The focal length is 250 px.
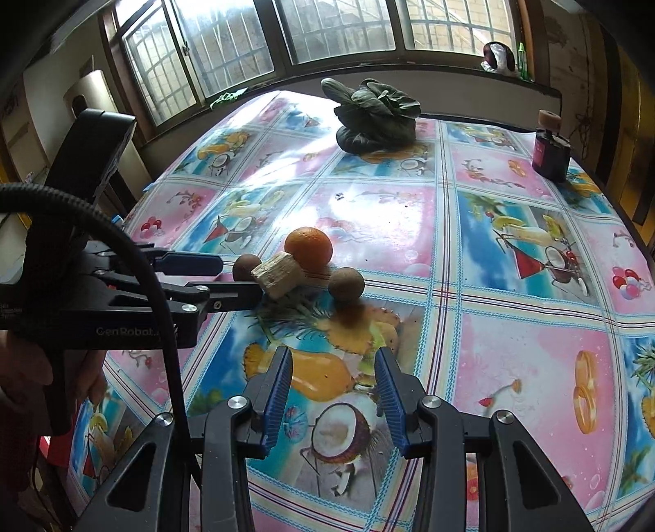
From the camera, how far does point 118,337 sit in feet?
0.25

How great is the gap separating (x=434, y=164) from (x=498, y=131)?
0.25 m

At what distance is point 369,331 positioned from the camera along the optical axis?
14.9 centimetres

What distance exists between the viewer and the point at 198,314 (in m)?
0.10

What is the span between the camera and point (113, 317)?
0.239 ft

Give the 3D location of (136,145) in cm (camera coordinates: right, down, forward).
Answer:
(-154.3, -116.5, 130.6)

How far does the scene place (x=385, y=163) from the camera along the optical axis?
11.21 inches

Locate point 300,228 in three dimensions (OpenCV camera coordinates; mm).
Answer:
(-21, -44, 174)

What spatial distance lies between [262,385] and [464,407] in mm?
101

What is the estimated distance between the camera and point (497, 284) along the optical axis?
0.482 feet

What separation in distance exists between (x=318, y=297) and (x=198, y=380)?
0.340 ft

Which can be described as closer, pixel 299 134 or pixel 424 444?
pixel 424 444

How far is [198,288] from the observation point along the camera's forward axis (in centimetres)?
12.0

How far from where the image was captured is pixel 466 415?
0.235 ft

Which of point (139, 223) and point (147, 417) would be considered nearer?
point (147, 417)

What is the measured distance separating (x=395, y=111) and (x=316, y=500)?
0.43 metres

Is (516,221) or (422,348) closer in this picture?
(422,348)
